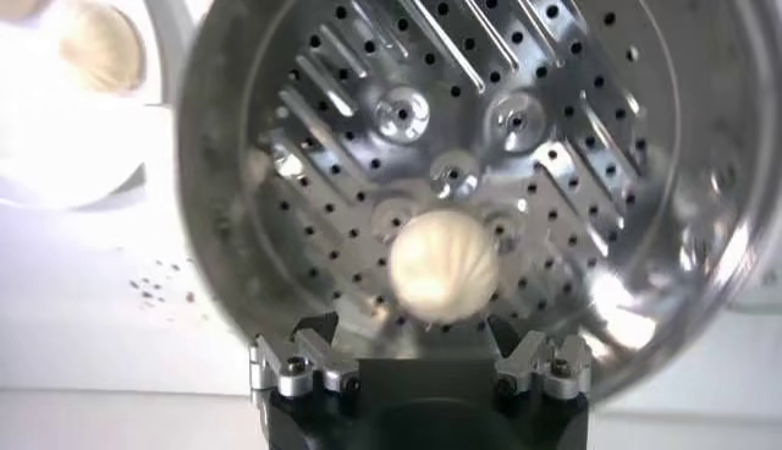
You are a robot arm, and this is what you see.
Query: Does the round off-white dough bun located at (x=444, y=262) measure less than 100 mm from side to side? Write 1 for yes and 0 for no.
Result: 1
